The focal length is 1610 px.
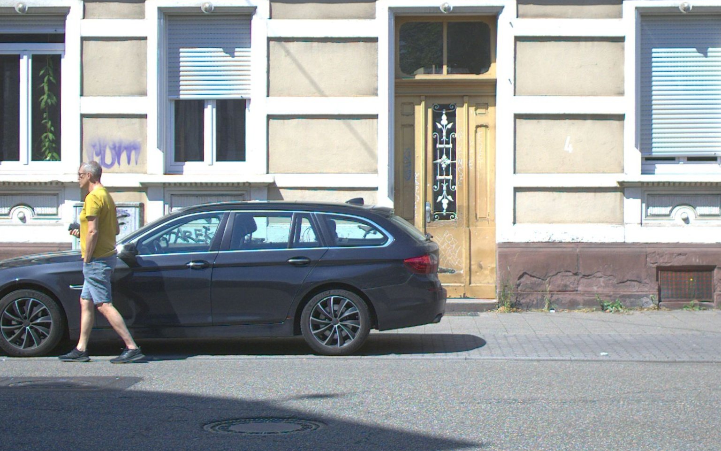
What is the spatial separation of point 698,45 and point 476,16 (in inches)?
111

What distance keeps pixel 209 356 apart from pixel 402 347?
6.60 ft

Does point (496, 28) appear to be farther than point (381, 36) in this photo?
Yes

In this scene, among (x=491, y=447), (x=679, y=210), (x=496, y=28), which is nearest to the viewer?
(x=491, y=447)

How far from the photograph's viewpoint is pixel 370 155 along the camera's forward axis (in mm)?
20255

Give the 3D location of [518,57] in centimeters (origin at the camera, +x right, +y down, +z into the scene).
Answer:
(198, -209, 2016)

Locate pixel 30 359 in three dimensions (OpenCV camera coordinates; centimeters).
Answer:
(-316, 128, 1544)

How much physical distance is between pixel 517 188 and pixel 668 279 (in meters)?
2.19

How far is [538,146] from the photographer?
20162 millimetres

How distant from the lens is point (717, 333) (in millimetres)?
17479

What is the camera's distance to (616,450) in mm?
9367

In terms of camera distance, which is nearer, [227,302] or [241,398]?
[241,398]

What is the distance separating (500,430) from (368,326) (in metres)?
5.42

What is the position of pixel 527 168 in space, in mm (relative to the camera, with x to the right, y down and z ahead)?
(2097, -716, 20174)

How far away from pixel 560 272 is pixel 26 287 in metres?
7.19

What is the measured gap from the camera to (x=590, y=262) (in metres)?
20.0

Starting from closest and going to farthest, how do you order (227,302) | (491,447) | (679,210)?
(491,447) < (227,302) < (679,210)

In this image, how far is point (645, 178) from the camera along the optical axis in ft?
65.9

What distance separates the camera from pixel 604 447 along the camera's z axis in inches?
368

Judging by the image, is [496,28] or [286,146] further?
[496,28]

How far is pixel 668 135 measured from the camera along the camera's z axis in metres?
20.3

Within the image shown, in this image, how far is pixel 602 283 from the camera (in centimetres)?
2004

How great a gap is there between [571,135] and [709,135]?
177 cm
